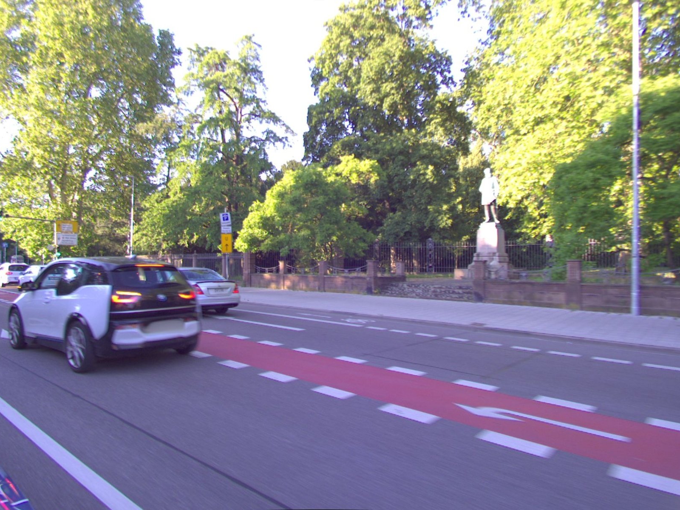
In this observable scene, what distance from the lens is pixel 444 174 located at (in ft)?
127

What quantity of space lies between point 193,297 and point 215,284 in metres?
0.51

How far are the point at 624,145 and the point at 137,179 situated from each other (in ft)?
126

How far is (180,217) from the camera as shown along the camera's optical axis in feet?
91.7

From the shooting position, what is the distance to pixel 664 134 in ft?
36.5

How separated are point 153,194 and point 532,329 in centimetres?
3418

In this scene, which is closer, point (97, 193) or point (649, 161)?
point (649, 161)

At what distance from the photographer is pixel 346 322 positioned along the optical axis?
11.5m

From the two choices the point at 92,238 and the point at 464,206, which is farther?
the point at 92,238

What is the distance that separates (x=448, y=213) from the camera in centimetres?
3148

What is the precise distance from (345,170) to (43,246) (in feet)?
103

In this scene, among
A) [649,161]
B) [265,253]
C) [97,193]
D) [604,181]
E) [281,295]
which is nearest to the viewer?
[604,181]

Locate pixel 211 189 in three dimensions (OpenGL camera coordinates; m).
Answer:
(-8.42, 4.18, -27.38)

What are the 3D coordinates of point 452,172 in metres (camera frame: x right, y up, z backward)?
(8.62, 6.15, -32.99)

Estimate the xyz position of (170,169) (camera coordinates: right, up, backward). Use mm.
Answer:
(-15297, 7521, -37613)

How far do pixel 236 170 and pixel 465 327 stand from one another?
22.6 m

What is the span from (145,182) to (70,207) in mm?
8082

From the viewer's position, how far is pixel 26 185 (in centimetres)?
4001

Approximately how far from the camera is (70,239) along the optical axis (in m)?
37.4

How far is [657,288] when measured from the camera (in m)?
12.0

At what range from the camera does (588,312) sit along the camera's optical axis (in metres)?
12.6

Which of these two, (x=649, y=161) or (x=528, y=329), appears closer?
(x=528, y=329)

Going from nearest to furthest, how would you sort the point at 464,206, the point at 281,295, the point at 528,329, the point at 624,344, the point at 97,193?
the point at 624,344
the point at 528,329
the point at 281,295
the point at 464,206
the point at 97,193
